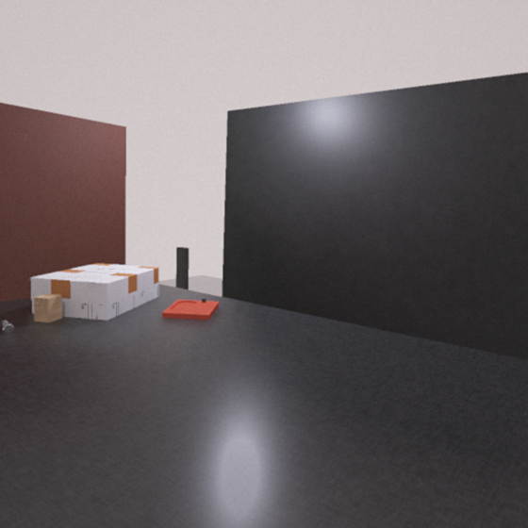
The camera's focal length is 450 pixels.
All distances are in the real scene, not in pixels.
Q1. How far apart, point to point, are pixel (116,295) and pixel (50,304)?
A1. 13 centimetres.

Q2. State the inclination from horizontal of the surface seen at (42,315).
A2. 90°.

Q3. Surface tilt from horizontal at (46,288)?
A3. 90°.

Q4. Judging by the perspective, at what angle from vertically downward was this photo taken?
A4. 83°.

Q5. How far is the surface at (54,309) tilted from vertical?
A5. 0°.

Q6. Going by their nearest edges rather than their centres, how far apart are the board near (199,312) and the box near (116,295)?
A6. 8 centimetres.

